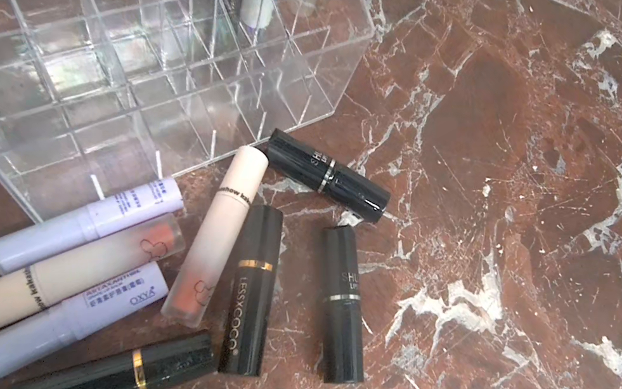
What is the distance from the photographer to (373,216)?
0.247 meters

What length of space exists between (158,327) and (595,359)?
26.5 cm

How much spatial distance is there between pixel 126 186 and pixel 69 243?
1.54 inches

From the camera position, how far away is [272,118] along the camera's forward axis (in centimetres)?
24.7

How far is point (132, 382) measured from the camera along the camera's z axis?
17.8 cm

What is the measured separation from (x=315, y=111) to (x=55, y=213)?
0.147 meters

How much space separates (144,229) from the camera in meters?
0.207

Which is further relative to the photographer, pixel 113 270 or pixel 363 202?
pixel 363 202

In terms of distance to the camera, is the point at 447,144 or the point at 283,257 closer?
the point at 283,257

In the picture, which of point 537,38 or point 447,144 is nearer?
point 447,144

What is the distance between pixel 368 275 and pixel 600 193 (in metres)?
0.212

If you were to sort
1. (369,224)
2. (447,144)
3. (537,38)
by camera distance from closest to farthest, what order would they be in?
(369,224) < (447,144) < (537,38)

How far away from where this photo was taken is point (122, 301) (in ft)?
0.628

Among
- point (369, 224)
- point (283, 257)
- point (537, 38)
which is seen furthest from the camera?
point (537, 38)

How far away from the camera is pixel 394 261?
0.828 ft

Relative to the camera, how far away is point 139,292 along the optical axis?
0.194 m

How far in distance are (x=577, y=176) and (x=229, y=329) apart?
28.4 centimetres

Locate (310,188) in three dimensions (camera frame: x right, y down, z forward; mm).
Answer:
(0, -3, 257)

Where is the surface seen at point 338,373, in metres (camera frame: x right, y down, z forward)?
(0.014, 0.081, 0.203)

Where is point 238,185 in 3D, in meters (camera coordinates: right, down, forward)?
(-0.038, -0.004, 0.226)

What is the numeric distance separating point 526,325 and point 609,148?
18.1cm

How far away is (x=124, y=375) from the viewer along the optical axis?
17.8 cm

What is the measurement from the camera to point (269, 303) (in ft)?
0.686
